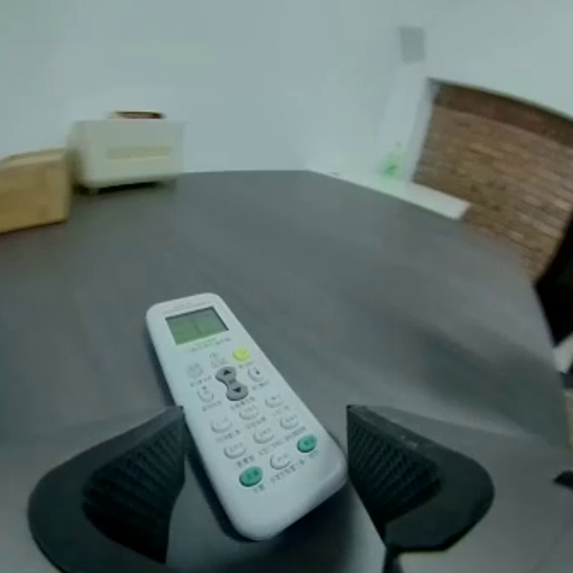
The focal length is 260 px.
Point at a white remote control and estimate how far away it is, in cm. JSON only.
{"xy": [274, 465], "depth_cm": 7.8}
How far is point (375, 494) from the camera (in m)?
0.06
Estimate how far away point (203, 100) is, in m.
0.57
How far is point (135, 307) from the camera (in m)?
0.18
